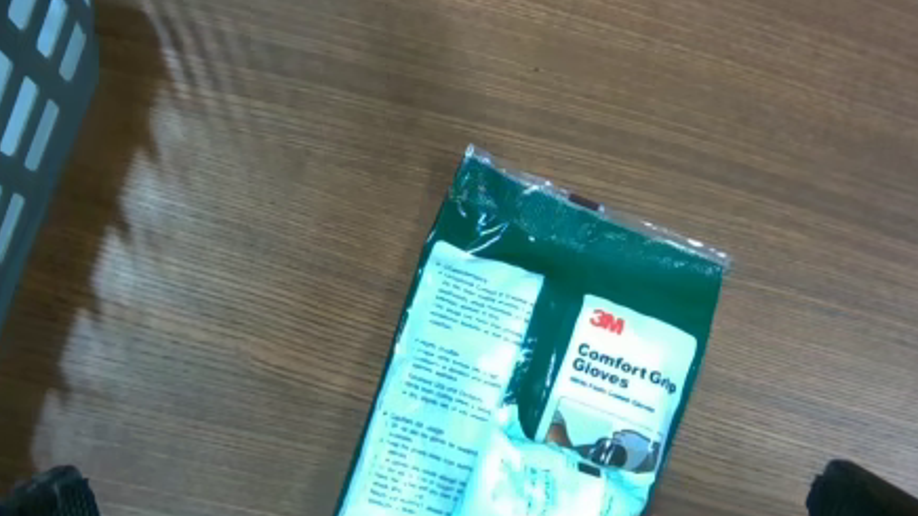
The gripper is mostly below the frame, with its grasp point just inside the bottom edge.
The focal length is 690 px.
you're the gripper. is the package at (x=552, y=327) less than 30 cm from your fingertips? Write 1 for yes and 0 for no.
1

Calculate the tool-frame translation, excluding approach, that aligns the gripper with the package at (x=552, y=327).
right: 4.3 cm, down: 8.5 cm

